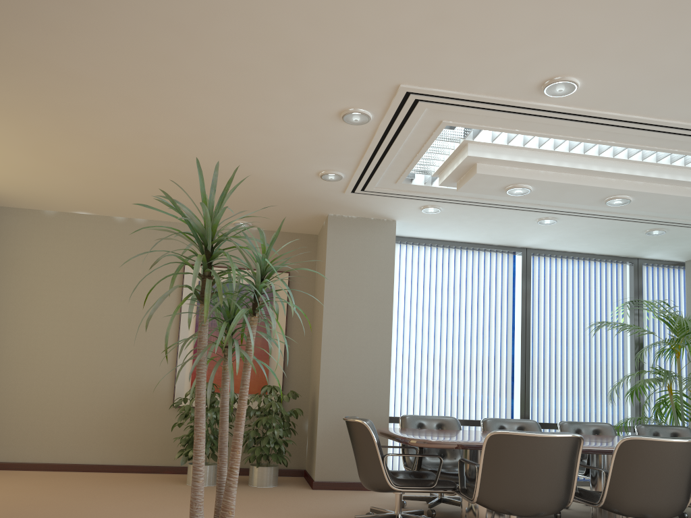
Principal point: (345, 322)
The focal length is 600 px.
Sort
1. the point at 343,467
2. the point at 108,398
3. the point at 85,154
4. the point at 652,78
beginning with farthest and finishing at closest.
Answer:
the point at 108,398 → the point at 343,467 → the point at 85,154 → the point at 652,78

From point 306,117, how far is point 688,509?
18.1 feet

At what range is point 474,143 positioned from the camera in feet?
15.4

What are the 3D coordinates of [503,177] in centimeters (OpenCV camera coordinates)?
(129, -119, 489)

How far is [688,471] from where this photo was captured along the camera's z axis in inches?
153

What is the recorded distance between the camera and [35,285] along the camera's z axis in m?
6.99

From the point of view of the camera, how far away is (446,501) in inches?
215

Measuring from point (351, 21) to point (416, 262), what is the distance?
4.60m

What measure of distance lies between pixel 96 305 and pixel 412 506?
4.34 meters

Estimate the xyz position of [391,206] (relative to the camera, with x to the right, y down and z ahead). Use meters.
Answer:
(0.49, -1.24, 6.36)

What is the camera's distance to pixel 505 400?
7.69 metres

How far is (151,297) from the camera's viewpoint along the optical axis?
7203 millimetres

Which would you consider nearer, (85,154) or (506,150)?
(506,150)

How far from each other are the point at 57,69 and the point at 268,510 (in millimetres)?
3716

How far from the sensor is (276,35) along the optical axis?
133 inches

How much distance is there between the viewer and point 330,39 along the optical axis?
3397 millimetres

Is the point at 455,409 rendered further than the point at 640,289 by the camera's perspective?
No

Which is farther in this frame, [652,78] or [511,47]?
[652,78]

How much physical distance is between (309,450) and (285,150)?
3594mm

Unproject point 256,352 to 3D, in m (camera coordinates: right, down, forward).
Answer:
(-1.09, 0.37, 7.30)

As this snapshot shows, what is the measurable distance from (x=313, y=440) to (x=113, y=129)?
3.79 meters

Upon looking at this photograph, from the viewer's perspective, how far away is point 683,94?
3809 mm

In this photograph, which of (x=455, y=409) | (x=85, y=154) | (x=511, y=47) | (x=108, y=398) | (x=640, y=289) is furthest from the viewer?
(x=640, y=289)
